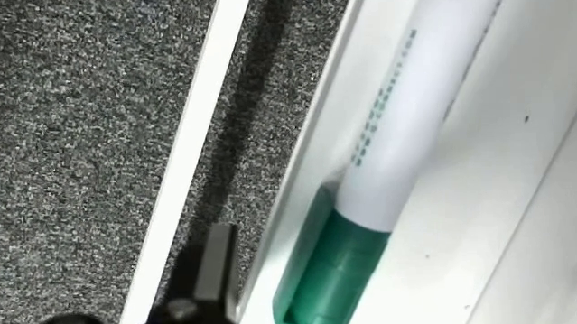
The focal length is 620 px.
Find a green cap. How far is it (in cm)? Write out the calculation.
Position in the image: (334, 260)
Edges: (291, 257), (363, 290)
Size in pixels = √((363 − 291)² + (290 − 257)²) = 79 px
Actual size ≈ 2.0 cm
Distance from the camera = focal length × actual size / size in pixels = 620 × 2.0 / 79 = 15.7 cm
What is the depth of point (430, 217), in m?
0.17
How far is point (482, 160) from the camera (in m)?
0.17
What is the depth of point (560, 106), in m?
0.16
